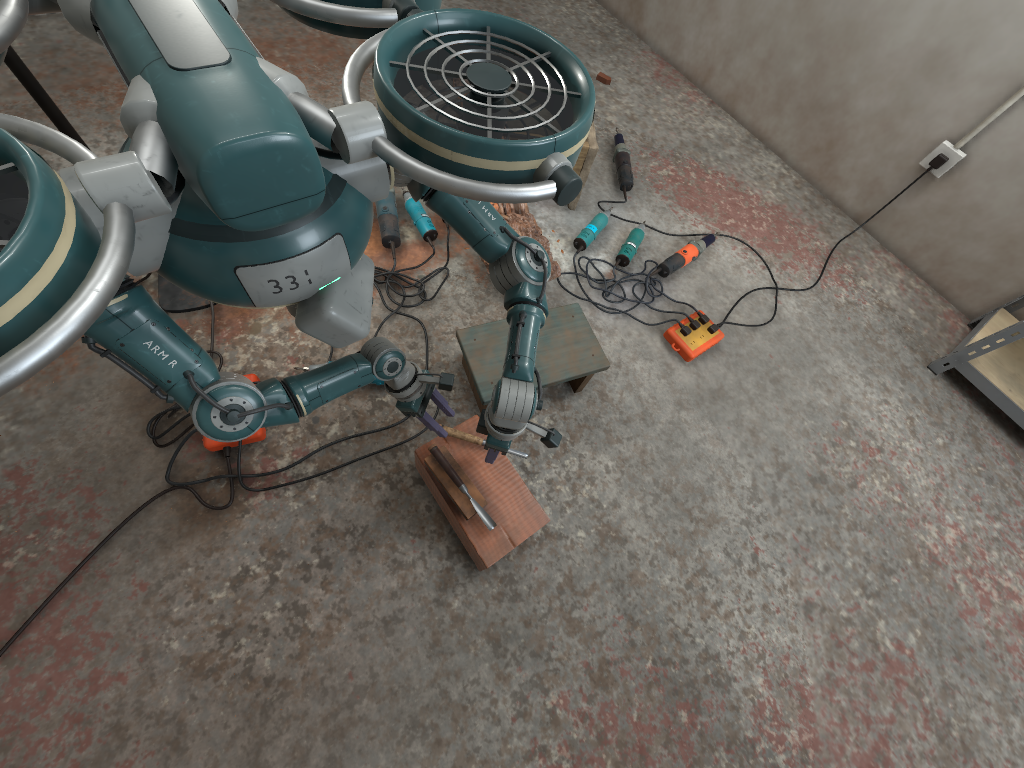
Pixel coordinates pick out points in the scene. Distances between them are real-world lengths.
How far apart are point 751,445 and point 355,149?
4.021ft

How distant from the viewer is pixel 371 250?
1.27 m

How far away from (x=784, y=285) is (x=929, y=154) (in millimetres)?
665

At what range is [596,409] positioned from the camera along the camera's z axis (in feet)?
3.84

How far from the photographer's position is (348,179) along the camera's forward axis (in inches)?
20.35

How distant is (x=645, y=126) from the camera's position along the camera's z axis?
1.82 meters

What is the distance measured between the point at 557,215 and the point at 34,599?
5.252ft

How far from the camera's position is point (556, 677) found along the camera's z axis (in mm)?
878

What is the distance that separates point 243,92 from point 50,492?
0.99 m

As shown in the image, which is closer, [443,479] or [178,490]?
[443,479]

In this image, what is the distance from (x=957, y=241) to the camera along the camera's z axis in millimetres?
1557

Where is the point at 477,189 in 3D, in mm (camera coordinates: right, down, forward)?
(-33, -185, 403)

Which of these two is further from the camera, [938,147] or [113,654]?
[938,147]

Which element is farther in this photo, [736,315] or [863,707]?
[736,315]

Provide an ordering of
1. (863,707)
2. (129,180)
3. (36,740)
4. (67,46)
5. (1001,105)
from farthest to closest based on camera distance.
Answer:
(67,46) → (1001,105) → (863,707) → (36,740) → (129,180)

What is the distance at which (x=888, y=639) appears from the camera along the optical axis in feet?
3.39

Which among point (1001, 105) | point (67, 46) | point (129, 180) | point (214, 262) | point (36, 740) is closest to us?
point (129, 180)

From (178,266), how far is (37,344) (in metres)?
0.23

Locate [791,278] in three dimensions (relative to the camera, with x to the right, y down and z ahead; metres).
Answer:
(1.026, -0.387, 1.553)

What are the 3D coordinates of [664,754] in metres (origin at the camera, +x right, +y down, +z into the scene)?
(0.307, 0.747, 0.853)

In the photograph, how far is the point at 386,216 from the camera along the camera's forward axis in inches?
49.76

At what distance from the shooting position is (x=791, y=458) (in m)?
1.21

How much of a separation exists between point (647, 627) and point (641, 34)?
2623mm
